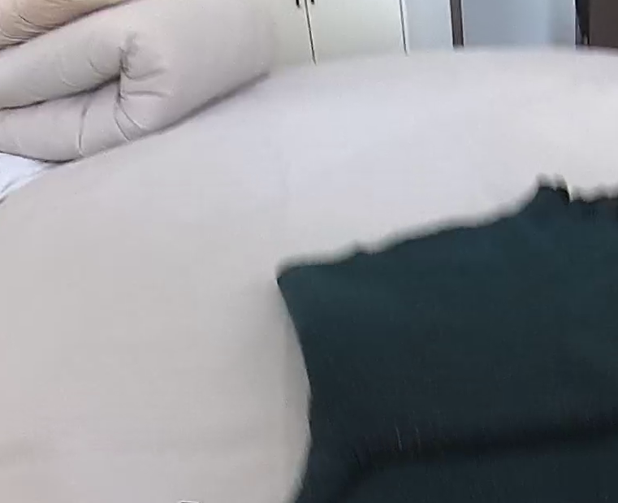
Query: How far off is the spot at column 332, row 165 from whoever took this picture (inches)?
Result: Maybe 19.7 in.
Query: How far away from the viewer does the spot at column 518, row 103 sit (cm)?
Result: The camera is 64.7 cm from the spot at column 518, row 103.
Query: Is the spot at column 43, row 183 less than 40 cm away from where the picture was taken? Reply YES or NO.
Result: NO
